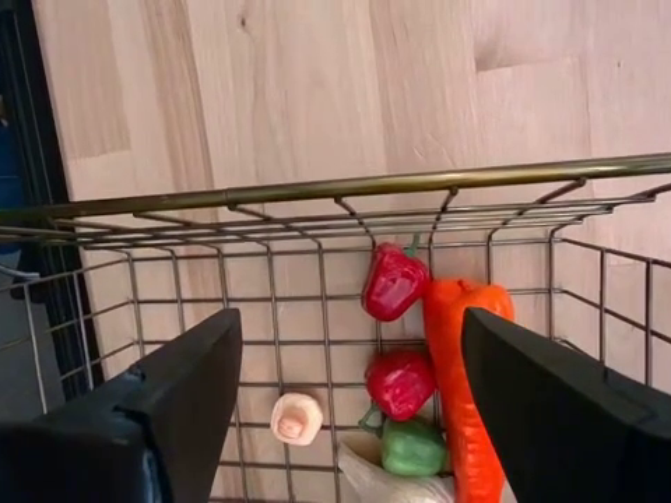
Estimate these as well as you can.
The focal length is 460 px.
> From this vantage point, how far off is the mushroom? Give it in cm.
25.4 cm.
> My hand camera: how far up or down to the mushroom from my aim? Give it in cm.
Down by 11.9 cm.
> Compute the lateral displacement of the mushroom from the center of the fingertips. Give it in cm.
Left by 2.0 cm.
